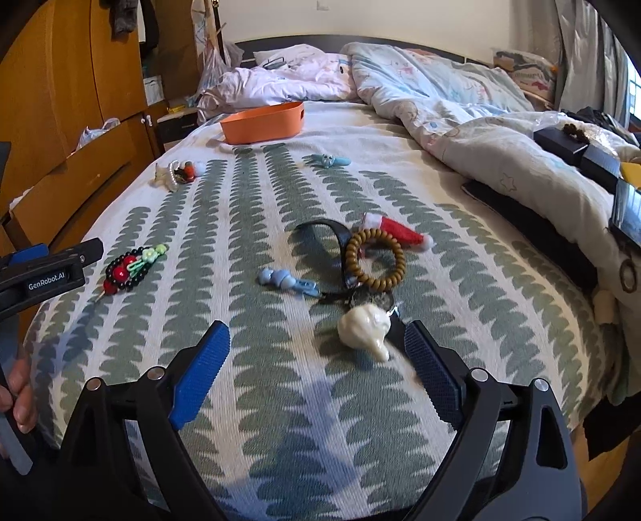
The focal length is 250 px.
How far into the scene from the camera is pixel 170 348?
0.163 meters

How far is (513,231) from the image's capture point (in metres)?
0.265

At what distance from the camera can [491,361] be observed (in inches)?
5.39

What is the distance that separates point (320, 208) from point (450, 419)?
9.28 inches

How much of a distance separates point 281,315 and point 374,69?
115.5 cm

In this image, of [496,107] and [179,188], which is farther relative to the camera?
[496,107]

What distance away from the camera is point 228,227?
0.916ft

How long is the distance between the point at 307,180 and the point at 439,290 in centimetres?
21.5

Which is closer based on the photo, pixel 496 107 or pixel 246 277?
pixel 246 277

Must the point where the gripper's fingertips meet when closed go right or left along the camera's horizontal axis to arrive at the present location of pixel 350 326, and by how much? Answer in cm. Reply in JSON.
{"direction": "right", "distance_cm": 2.0}

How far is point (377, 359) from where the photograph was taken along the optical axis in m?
0.143

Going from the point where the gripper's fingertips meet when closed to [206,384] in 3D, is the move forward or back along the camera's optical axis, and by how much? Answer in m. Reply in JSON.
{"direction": "back", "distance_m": 0.048}

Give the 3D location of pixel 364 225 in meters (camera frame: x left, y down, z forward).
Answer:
(-0.042, -0.028, 0.216)

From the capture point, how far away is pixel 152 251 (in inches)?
9.49

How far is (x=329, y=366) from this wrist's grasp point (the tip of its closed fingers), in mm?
46

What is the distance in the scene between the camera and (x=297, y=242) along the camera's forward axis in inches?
9.30

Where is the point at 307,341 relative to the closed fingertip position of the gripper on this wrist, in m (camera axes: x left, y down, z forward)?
(0.008, 0.024, 0.042)

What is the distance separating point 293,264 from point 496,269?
0.658ft

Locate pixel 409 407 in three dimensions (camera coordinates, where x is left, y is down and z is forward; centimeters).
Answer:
(-5.8, 9.4, 12.7)

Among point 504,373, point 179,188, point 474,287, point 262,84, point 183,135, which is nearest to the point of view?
point 504,373

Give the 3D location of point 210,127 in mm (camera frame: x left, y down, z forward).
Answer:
(350, -429, 688)

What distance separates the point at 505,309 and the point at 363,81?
1030 millimetres

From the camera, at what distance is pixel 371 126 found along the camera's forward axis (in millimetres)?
555

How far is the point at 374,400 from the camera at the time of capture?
0.440 feet

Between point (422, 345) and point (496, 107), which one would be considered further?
point (496, 107)

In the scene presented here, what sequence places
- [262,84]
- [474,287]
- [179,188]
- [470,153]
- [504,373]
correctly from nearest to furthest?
1. [504,373]
2. [474,287]
3. [470,153]
4. [179,188]
5. [262,84]

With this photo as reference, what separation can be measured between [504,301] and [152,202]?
0.490 metres
